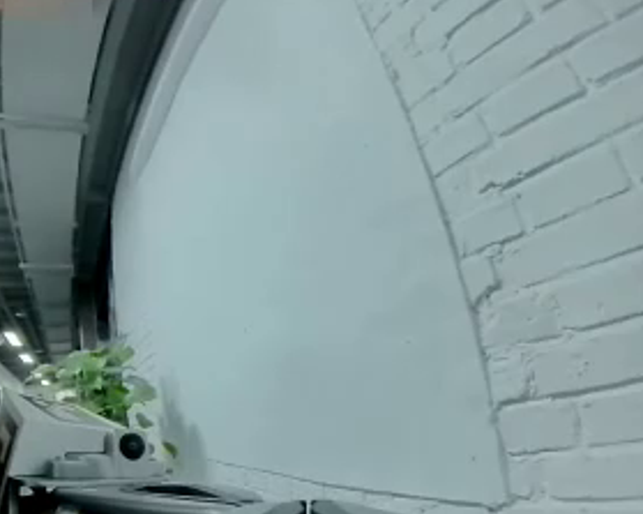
Give me the range from the camera to pixel x=65, y=293. [cm] Just the number.

360.6

Compared to pixel x=187, y=298, how much farther from the lens is pixel x=144, y=277? [cm] Just the number.

55.4

Can you tell how far pixel x=342, y=367 is from the camera? [cm] Just the number.

59.1

Please report the distance between the lens and pixel x=236, y=210. [cm] Just the number.

95.0

how far away is pixel x=273, y=441 from the camera in this shot
[cm] Just the number.

74.5

Pixel x=515, y=203 — depth? [cm] Just the number.

39.9

Estimate, in the real 3D scene, the distance from pixel x=273, y=441 to pixel x=515, y=203. [cm] Just the number.

70.5

